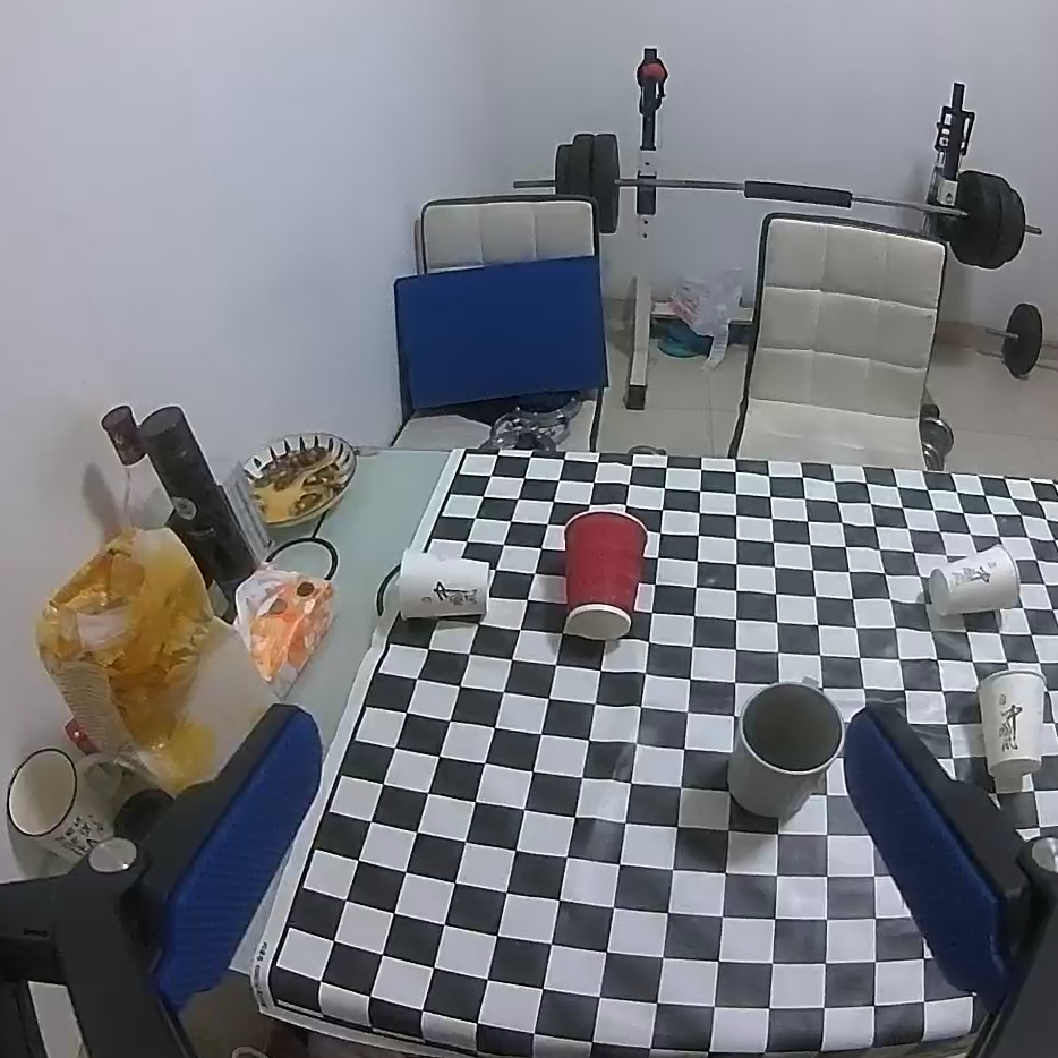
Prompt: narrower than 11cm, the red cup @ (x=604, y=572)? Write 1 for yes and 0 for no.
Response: 1

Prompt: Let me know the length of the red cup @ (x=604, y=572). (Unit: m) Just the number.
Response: 0.134

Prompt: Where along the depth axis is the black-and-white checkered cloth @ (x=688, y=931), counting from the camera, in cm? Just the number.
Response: 48.4

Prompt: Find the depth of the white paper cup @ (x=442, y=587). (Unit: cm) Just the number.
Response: 69.6

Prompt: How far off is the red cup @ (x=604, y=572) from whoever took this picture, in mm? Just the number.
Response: 686

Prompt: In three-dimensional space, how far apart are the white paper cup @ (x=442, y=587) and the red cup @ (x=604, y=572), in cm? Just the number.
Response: 16.5

